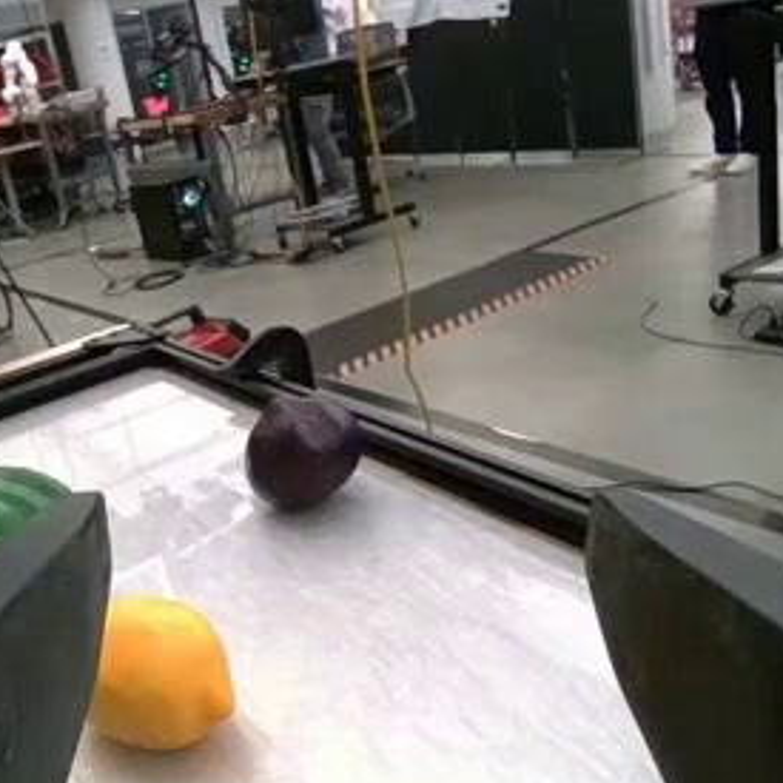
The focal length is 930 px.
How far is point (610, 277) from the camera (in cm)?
393.4
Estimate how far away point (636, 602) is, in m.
0.100
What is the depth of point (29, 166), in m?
5.653
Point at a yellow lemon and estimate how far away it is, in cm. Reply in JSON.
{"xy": [160, 704], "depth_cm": 34.0}
